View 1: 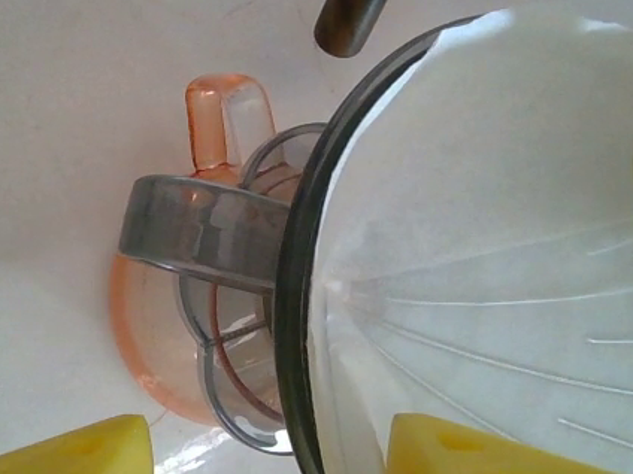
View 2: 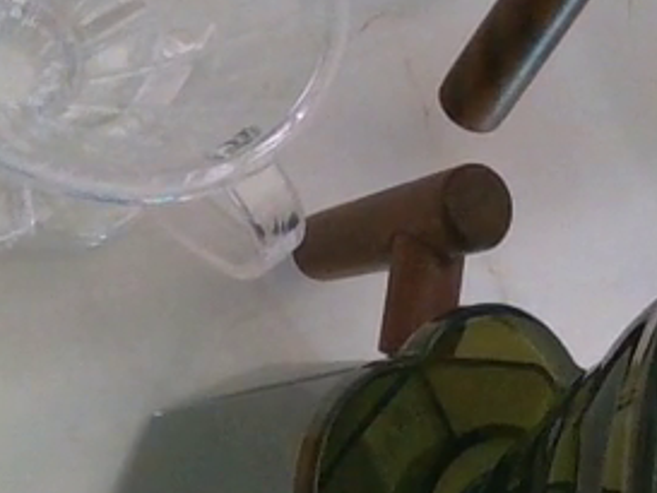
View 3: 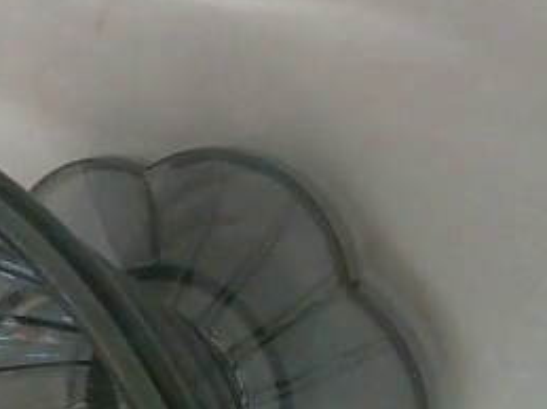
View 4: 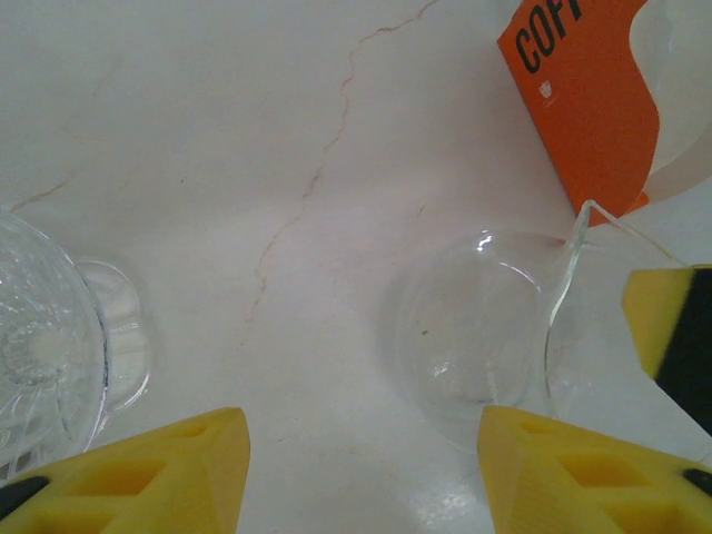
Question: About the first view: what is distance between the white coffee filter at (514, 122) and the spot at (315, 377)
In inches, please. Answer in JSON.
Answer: {"value_in": 2.5}

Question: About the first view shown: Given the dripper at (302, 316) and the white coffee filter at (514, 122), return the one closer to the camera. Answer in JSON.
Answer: {"value": "dripper"}

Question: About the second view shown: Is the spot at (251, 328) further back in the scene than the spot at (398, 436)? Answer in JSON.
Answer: {"value": true}

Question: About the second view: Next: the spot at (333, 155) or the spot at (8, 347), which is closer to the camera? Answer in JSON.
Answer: {"value": "spot at (8, 347)"}

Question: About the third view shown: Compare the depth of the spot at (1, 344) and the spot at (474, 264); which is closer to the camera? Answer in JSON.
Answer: {"value": "spot at (474, 264)"}

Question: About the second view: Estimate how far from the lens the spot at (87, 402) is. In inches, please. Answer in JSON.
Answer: {"value_in": 9.5}

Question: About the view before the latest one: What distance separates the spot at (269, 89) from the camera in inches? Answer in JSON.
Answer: {"value_in": 5.8}

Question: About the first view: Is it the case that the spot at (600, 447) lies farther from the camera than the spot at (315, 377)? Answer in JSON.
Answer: {"value": true}

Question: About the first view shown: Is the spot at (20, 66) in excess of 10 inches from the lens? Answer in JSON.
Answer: {"value": false}

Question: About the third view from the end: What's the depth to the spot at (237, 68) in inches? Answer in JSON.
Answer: {"value_in": 8.4}

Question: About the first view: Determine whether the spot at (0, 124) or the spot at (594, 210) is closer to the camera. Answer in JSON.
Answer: {"value": "spot at (594, 210)"}

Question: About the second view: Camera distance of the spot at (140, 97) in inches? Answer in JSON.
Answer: {"value_in": 10.4}

